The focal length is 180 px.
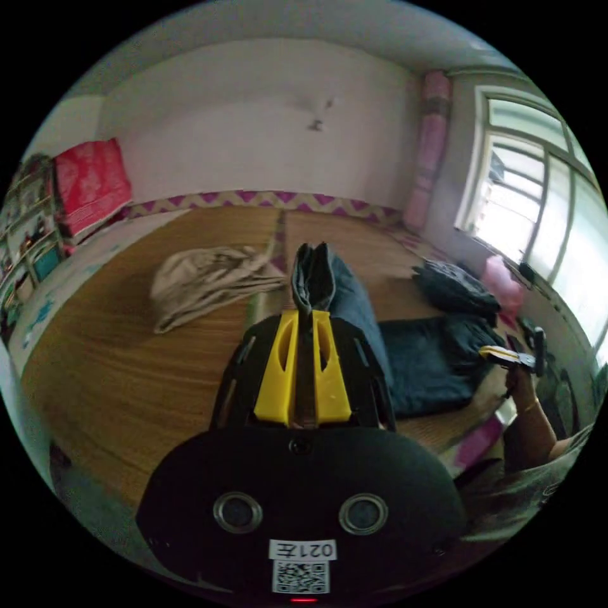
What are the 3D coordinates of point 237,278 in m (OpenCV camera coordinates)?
(-0.213, -0.095, 0.516)

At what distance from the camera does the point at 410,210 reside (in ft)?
5.564

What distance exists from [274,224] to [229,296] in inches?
36.13

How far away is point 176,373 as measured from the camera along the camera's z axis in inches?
12.28

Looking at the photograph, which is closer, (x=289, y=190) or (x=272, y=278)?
(x=272, y=278)

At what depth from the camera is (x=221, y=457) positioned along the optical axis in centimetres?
4.1

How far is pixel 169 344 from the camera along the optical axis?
36.1 centimetres

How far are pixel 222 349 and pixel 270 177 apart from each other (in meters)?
1.911

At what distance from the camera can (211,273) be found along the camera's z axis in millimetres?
502

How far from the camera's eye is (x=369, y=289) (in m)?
0.685

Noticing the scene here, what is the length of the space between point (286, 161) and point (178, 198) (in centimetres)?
127.8

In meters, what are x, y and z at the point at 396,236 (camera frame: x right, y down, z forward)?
(0.852, -0.705, 1.508)

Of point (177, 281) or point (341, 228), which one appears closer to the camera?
point (177, 281)

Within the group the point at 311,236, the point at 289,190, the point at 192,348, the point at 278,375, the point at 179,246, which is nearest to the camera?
the point at 278,375

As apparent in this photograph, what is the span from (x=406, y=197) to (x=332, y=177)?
99.6 centimetres

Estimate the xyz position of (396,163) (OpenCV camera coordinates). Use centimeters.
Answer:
(103.8, -171.6, 150.7)

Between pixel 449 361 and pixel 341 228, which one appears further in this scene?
pixel 341 228

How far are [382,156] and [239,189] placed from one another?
5.384ft

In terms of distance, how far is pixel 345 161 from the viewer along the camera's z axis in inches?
59.61

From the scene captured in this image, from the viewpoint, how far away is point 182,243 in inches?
33.05

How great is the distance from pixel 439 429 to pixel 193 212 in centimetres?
224.7

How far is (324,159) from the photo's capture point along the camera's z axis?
1.486m

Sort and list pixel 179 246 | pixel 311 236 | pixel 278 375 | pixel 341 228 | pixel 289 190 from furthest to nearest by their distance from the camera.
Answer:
pixel 289 190, pixel 341 228, pixel 311 236, pixel 179 246, pixel 278 375
